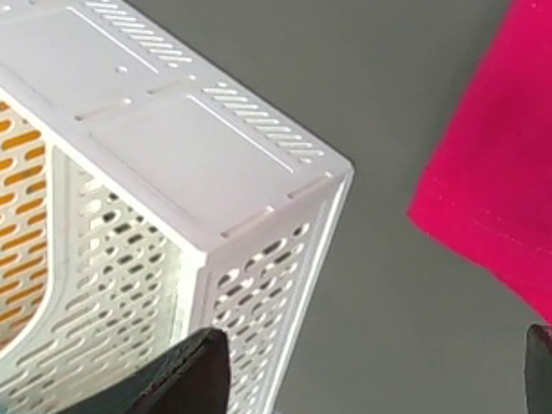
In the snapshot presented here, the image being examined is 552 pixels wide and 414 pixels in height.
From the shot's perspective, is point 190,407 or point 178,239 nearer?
point 190,407

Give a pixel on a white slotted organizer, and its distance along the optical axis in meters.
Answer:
[143, 127], 0.292 meters

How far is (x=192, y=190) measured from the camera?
27.0 centimetres

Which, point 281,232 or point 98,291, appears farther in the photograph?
point 98,291

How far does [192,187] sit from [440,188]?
93 millimetres

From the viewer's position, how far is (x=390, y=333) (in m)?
0.330

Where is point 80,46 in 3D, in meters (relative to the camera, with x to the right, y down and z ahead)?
(-0.084, -0.070, 0.326)

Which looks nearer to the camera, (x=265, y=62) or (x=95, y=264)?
(x=265, y=62)

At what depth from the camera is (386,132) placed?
28.4cm

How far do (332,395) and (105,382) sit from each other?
0.142m

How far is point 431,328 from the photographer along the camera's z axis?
0.309 metres

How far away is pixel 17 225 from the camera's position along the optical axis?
0.423 meters

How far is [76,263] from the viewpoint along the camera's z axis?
34.2 centimetres

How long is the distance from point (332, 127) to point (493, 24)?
0.291 feet

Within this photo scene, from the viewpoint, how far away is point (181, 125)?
298 mm

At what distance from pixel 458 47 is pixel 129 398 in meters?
0.186

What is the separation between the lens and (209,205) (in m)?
0.266

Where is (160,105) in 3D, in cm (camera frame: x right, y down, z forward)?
(-4.7, -4.2, 30.6)
